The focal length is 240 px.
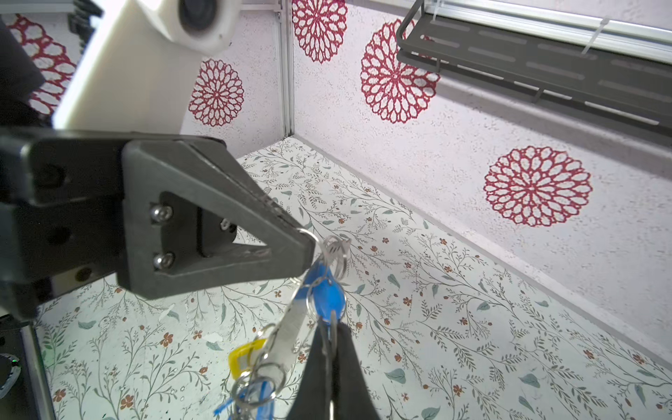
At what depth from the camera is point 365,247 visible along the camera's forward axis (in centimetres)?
54.7

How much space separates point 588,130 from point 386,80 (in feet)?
1.296

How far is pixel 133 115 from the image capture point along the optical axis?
0.109 meters

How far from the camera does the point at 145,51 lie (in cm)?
9.6

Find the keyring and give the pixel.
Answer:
[291, 329]

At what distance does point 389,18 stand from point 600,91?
0.398 meters

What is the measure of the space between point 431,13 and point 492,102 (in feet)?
0.649

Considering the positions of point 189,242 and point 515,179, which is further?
point 515,179

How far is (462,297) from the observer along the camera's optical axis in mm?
482

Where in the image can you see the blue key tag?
(324, 294)

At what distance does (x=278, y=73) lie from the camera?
0.782m

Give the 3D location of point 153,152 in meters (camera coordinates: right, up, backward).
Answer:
(-0.070, 0.019, -0.091)

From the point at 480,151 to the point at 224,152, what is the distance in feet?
1.835

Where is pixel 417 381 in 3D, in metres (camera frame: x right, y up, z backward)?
(0.132, -0.265, -0.373)

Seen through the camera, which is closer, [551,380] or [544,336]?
[551,380]

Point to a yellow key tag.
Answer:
(245, 357)

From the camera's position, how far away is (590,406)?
37.2 cm

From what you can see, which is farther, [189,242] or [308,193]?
[308,193]

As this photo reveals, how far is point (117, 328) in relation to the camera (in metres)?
0.387

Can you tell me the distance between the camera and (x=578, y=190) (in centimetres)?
43.8
